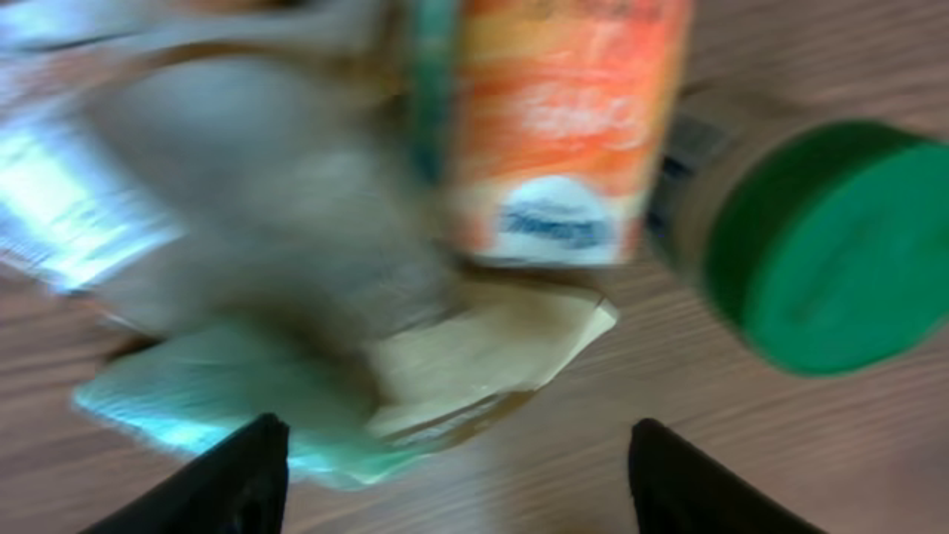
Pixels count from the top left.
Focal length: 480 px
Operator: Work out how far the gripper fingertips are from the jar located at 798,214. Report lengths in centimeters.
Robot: The fingertips are 9.0cm from the jar located at 798,214.
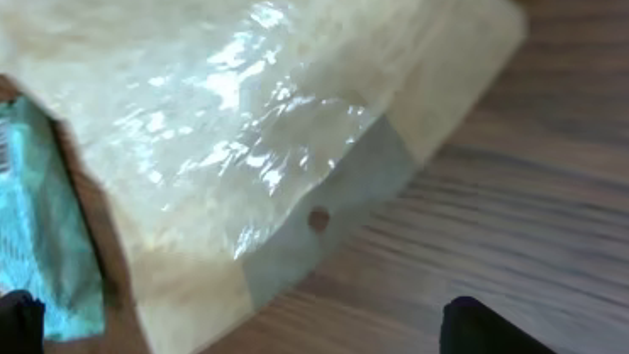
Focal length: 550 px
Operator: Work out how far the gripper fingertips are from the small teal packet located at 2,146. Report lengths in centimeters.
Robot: The fingertips are 20.6cm from the small teal packet located at 2,146.
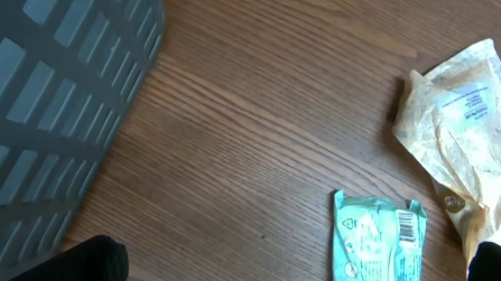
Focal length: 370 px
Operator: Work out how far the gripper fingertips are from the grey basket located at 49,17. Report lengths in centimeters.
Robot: The fingertips are 13.1cm from the grey basket located at 49,17.
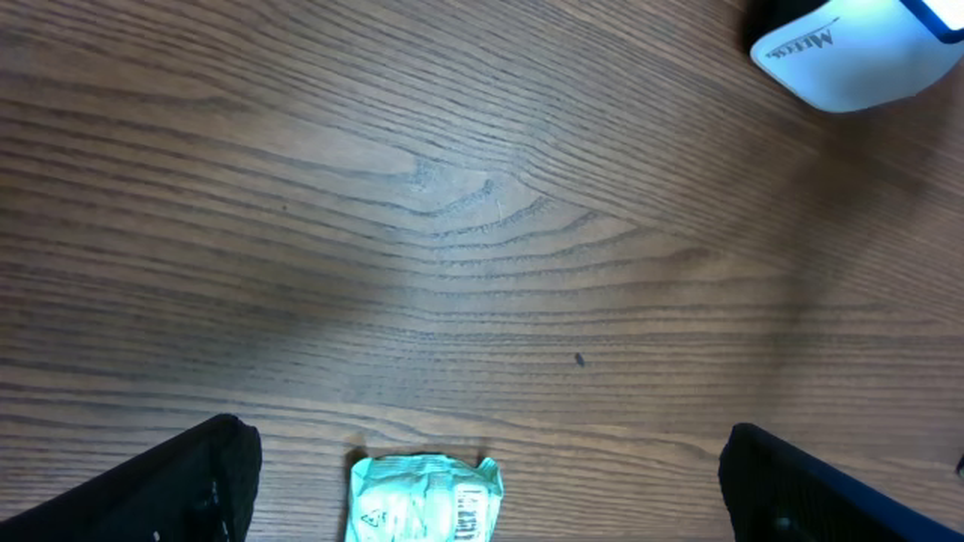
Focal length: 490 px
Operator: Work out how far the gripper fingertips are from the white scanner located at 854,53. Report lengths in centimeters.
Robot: The fingertips are 28.5cm from the white scanner located at 854,53.
